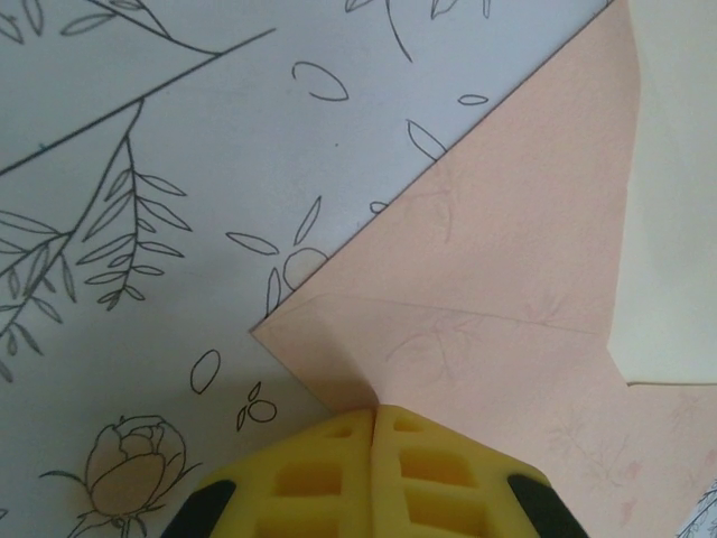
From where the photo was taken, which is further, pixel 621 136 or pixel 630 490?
pixel 630 490

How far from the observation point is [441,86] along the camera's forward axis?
86 millimetres

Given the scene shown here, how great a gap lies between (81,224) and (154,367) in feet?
0.086

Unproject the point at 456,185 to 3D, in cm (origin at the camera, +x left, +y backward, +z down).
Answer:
(-2.0, -9.1, -1.8)

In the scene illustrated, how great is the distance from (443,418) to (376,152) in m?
0.062

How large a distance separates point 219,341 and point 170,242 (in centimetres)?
1.9

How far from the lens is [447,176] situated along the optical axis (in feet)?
0.296

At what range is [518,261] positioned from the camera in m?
0.101

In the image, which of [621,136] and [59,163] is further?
[621,136]

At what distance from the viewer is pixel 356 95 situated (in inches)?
3.14

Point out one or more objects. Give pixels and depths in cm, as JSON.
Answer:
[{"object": "letter", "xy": [672, 168], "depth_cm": 11.6}, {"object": "salmon-pink envelope", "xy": [493, 258], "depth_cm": 9.8}]

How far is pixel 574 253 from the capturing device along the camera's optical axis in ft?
0.352

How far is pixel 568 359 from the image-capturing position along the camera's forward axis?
11.3 cm

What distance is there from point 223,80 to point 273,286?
0.118 ft

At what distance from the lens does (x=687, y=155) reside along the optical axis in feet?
0.383

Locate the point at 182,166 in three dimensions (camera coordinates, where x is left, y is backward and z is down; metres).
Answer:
(0.029, -0.071, -0.017)

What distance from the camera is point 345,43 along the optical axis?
77mm

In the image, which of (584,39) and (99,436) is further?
(584,39)
